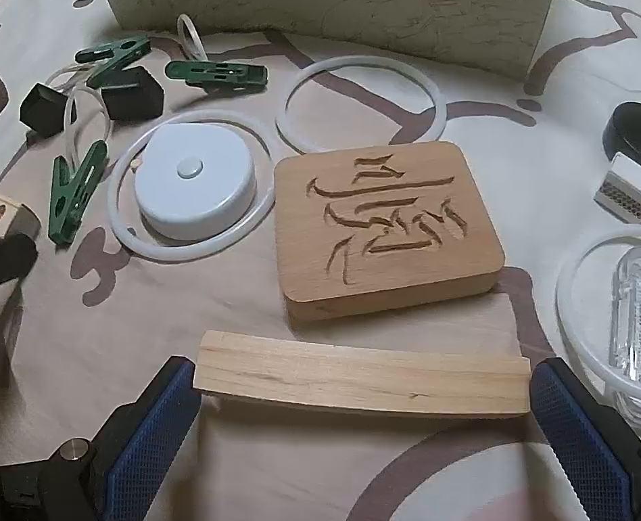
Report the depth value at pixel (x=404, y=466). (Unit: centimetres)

11.3

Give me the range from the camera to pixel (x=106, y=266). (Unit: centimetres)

15.4

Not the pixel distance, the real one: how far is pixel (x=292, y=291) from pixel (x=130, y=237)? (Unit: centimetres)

7.7

